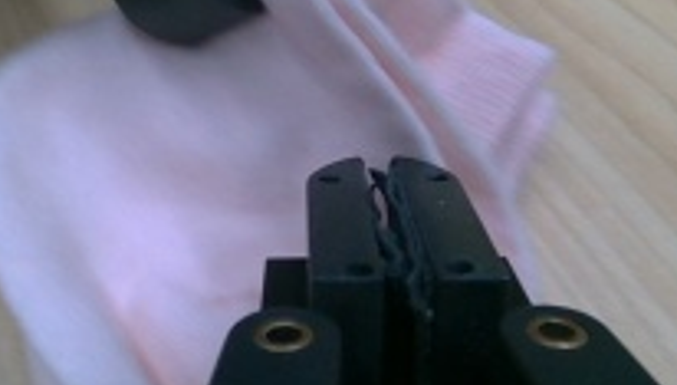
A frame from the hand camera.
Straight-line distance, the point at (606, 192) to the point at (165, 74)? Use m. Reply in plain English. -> I'd say 0.094 m.
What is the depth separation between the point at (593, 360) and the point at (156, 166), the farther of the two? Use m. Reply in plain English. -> 0.047 m behind.
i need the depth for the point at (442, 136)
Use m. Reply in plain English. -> Close to 0.114 m.
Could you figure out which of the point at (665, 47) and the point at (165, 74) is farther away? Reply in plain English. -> Probably the point at (665, 47).
